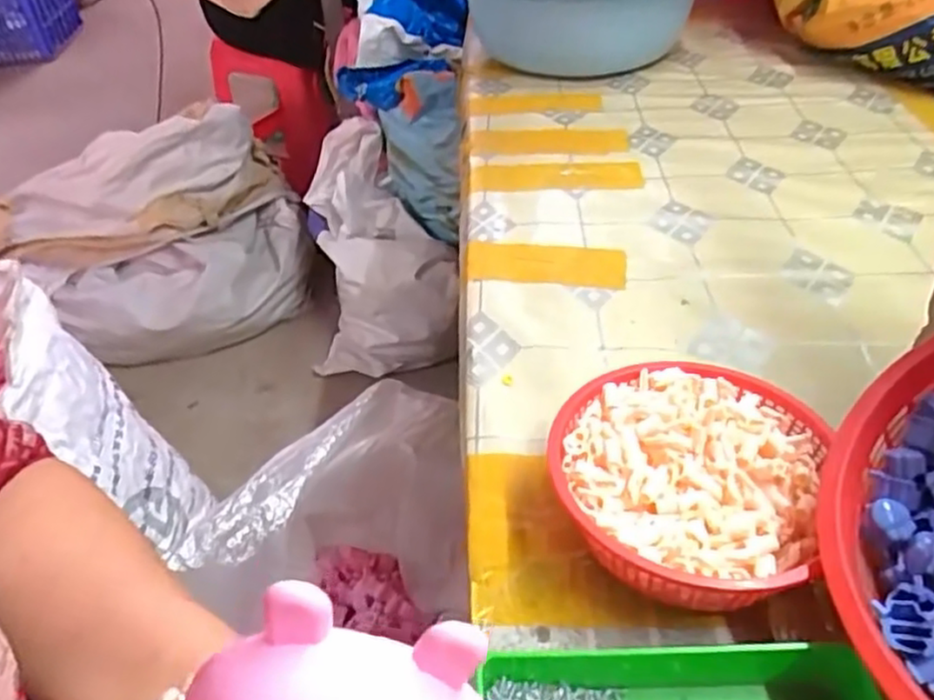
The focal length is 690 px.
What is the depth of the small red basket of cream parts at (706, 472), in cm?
34.0
